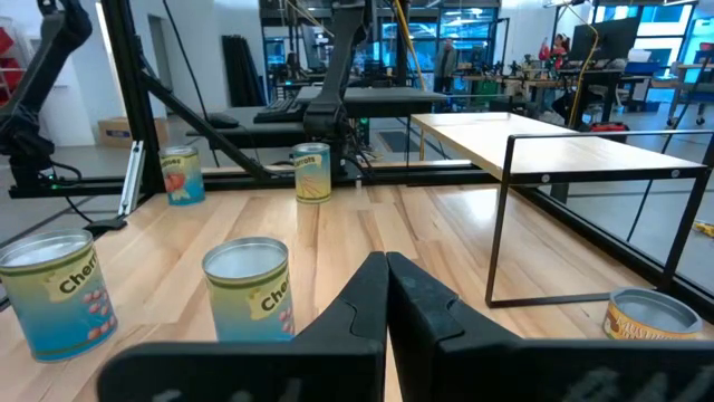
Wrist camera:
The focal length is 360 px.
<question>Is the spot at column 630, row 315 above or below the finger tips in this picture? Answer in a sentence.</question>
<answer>The spot at column 630, row 315 appears below the finger tips in the picture.</answer>
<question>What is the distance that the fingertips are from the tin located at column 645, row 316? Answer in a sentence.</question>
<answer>Right now, the tin located at column 645, row 316 is 34.2 cm from the gripper tips.</answer>
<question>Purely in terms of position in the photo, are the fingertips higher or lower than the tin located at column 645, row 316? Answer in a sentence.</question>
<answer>The fingertips are higher in the photo.</answer>
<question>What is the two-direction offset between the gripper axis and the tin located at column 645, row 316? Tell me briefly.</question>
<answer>Shift 25.3 cm to the right and 15.3 cm down.</answer>
